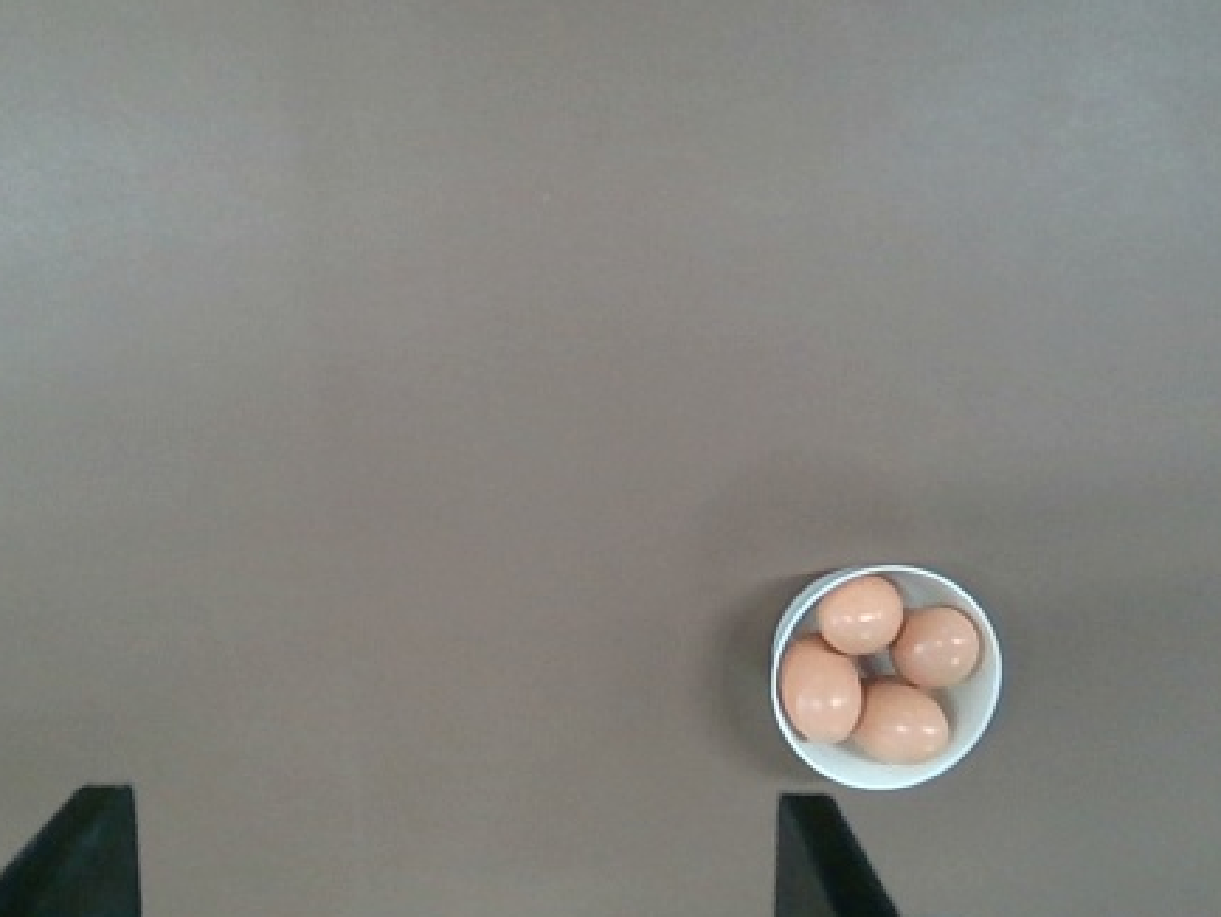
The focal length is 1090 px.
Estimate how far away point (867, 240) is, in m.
0.568
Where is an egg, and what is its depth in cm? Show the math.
Position in the image: (822, 684)
Endpoints: (821, 642), (821, 741)
Size in the image = 741 − 642 = 99 px
Real size ≈ 4.9 cm
Depth = focal length × real size / size in the image = 1090 × 4.9 / 99 = 53.9 cm
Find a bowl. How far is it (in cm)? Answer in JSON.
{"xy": [972, 704], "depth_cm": 56.0}
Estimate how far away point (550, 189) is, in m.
0.561
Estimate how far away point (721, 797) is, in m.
0.603
